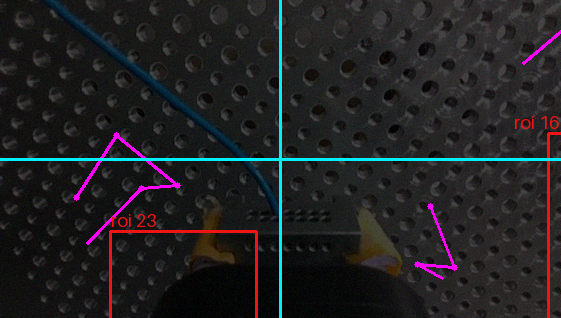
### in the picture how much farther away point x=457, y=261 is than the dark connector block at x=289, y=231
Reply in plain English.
Around 13.5 cm deeper.

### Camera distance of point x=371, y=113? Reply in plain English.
It's 22.1 cm away.

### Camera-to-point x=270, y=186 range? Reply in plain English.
Somewhere near 24.3 cm.

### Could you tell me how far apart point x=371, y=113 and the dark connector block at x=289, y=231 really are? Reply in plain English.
About 12.1 cm, straight-line.

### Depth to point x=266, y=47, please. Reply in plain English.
Its depth is about 21.1 cm.

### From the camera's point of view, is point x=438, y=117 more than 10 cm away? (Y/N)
Y

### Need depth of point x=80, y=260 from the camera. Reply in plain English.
Maybe 26.6 cm.

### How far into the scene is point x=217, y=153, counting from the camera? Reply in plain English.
That's 23.3 cm.

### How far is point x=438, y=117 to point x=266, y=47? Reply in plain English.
Straight line: 10.2 cm.

